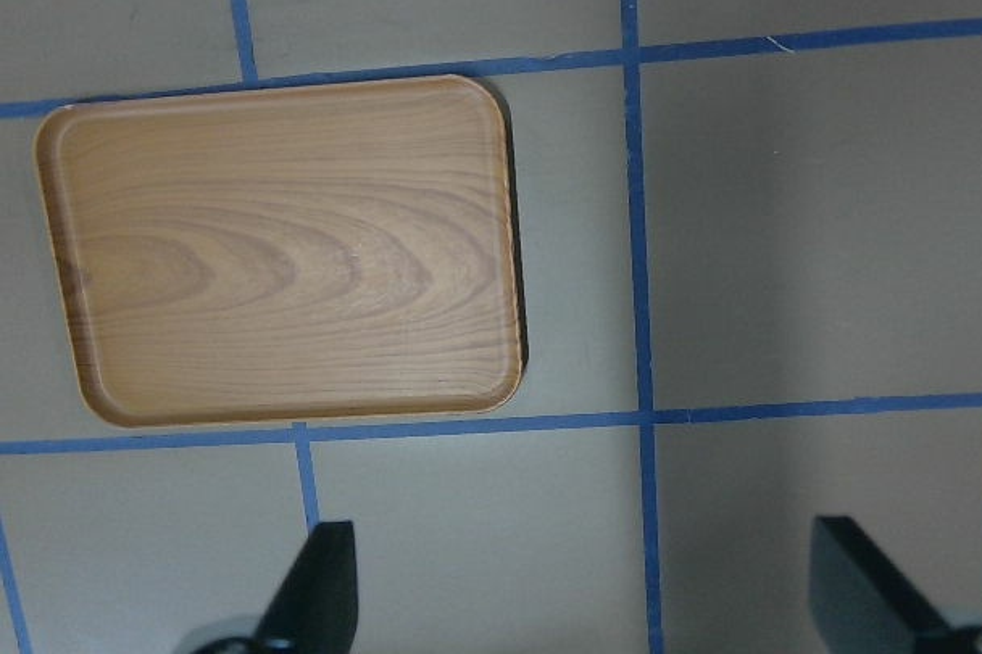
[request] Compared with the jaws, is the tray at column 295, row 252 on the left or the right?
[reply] Left.
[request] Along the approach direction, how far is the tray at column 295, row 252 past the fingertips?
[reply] 34.9 cm.
